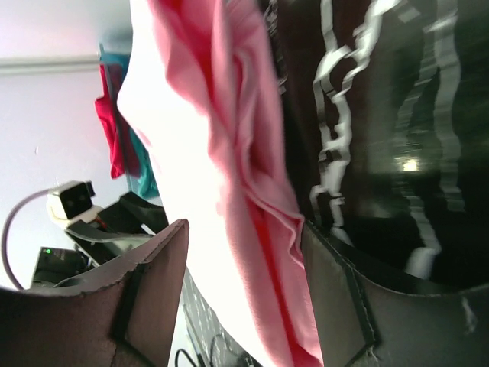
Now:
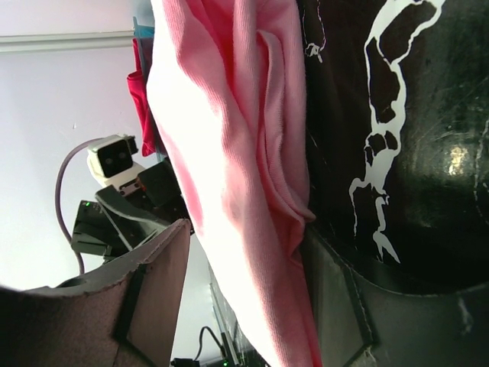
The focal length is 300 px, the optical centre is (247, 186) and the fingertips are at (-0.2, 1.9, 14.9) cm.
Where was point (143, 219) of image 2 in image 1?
[118, 239]
